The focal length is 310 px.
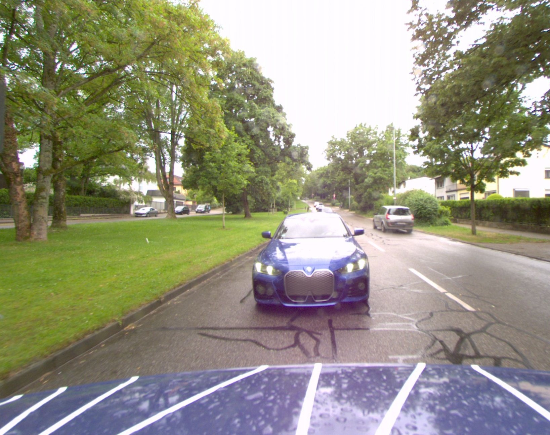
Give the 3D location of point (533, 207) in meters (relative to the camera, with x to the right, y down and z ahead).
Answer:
(13.87, -0.51, 14.47)

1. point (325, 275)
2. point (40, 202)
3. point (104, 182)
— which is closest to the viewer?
point (325, 275)

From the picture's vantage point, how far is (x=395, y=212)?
50.5 feet

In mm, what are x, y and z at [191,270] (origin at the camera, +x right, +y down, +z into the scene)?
(-1948, 1304, 7944)

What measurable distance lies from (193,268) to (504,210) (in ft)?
61.9

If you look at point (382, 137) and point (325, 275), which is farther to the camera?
point (382, 137)

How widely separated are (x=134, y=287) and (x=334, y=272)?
4.04m

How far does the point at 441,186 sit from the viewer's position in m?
50.4

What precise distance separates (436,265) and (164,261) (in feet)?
24.7

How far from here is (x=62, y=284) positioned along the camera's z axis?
6562mm

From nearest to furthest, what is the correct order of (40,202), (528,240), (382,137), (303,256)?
(303,256), (40,202), (528,240), (382,137)

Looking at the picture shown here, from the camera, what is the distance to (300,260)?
483cm

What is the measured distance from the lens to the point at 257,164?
103 feet

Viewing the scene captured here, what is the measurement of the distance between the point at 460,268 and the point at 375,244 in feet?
17.9

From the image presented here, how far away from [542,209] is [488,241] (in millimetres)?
4315

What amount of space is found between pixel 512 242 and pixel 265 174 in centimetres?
1948

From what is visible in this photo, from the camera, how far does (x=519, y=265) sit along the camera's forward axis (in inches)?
307

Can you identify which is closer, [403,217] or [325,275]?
[325,275]

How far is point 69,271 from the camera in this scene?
752 centimetres

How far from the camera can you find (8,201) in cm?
1074

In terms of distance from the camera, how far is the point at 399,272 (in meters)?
7.31

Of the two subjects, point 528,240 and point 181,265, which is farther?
point 528,240

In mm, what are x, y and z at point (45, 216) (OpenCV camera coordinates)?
(-7234, -43, 11091)
